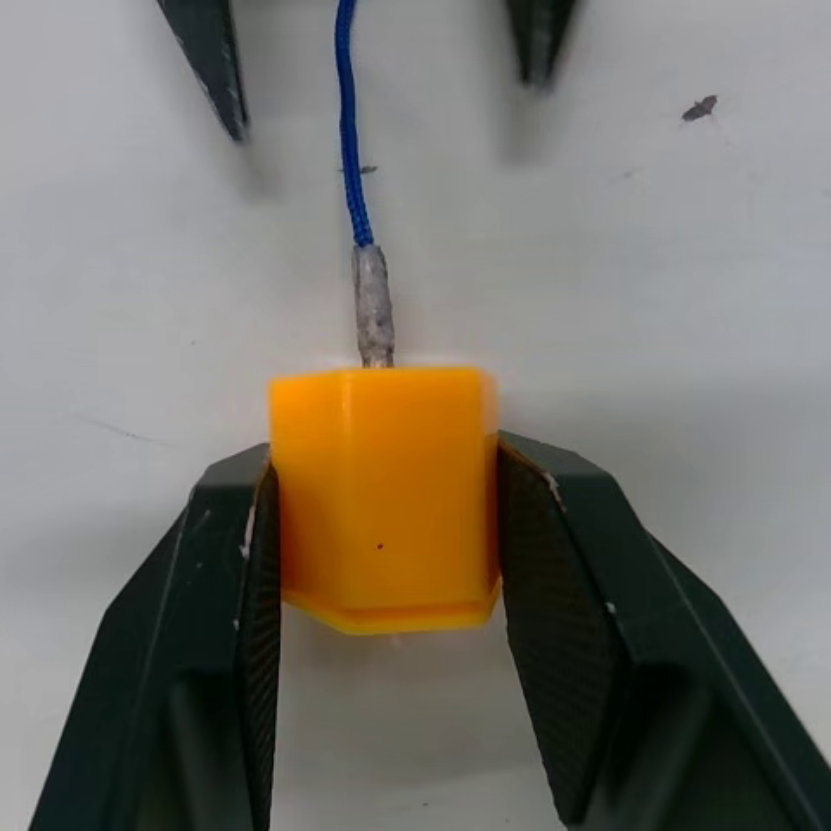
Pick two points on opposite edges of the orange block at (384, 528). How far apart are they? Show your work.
True size ≈ 3.2 cm
Opposite edges: (384, 369), (384, 634)
Size in the image = 634 − 369 = 265 px
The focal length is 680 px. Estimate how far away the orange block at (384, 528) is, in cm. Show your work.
Distance = focal length × true size / size in the image = 680 × 3.2 / 265 = 8.2 cm
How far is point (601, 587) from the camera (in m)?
0.06
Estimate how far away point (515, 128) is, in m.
0.12
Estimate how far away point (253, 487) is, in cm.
7.7
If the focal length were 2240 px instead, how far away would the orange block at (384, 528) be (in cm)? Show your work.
Distance = focal length × true size / size in the image = 2240 × 3.2 / 265 = 27.0 cm
